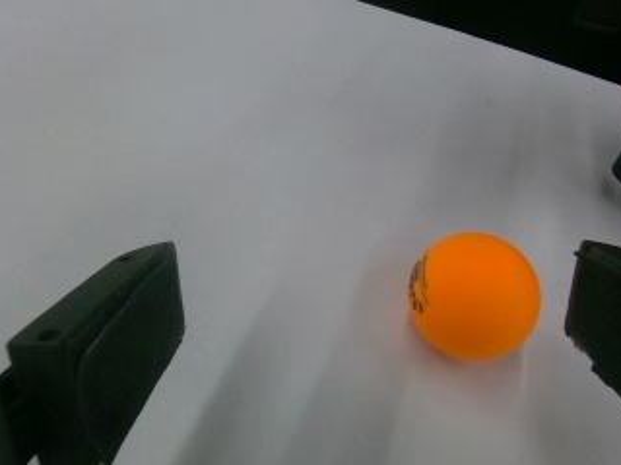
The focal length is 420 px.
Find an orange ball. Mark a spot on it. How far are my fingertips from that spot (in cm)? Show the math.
Where the fingertips would meet: pixel (365, 260), depth ≈ 11.4 cm
Orange ball: pixel (474, 289), depth ≈ 11.9 cm
Forward = object depth - fingertip depth = 11.9 - 11.4 = 0.5 cm
Right of the fingertips ≈ 3.1 cm
Down from the fingertips ≈ 0.9 cm
Total distance = √(forward² + right² + down²) = √(0.5² + 3.1² + 0.9²) = 3.3 cm
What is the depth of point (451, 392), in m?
0.135
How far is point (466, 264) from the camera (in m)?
0.123
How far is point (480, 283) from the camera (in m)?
0.119
